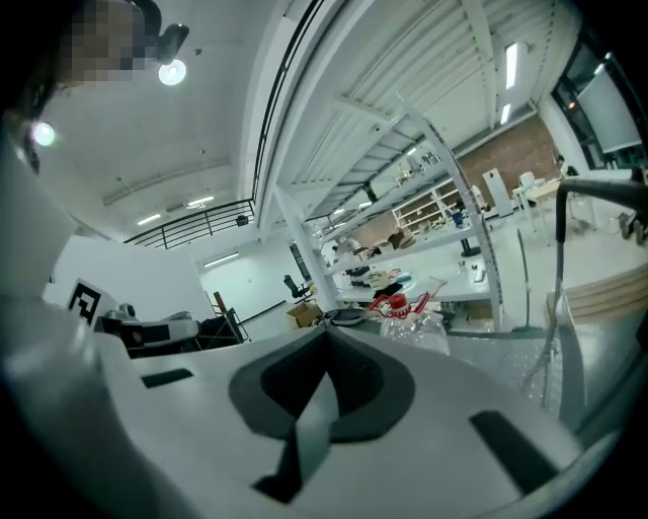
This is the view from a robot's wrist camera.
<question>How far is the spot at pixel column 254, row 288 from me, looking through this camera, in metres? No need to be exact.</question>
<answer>5.1 metres</answer>
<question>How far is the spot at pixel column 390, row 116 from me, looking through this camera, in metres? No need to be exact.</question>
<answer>1.9 metres</answer>
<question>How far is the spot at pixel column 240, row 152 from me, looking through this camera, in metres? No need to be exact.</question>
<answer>3.7 metres</answer>
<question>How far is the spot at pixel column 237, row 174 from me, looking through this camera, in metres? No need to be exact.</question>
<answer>5.0 metres</answer>
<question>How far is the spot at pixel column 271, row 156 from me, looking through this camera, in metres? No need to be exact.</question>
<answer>2.0 metres</answer>
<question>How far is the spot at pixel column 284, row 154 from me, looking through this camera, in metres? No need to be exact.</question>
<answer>1.8 metres</answer>
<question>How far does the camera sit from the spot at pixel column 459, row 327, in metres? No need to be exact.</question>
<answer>1.0 metres</answer>
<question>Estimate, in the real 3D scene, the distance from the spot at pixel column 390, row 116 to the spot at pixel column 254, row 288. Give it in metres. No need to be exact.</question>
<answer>6.0 metres</answer>
